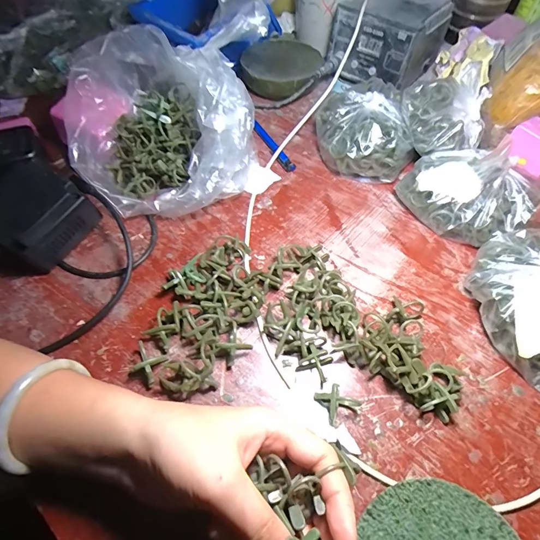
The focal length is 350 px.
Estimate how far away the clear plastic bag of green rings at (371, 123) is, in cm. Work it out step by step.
Opposite edges: (373, 77), (372, 181)
Real size ≈ 12.0 cm
Apparent size = √((373 - 372)² + (181 - 77)²) = 104 px
Distance = focal length · real size / apparent size = 350 · 12.0 / 104 = 40.4 cm
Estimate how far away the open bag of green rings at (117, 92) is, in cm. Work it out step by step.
Opposite edges: (63, 121), (253, 121)
Real size ≈ 19.6 cm
Apparent size = 253 - 63 = 190 px
Distance = focal length · real size / apparent size = 350 · 19.6 / 190 = 36.1 cm
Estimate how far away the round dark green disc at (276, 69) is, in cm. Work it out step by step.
Opposite edges: (239, 62), (323, 62)
Real size ≈ 11.6 cm
Apparent size = 323 - 239 = 84 px
Distance = focal length · real size / apparent size = 350 · 11.6 / 84 = 48.3 cm
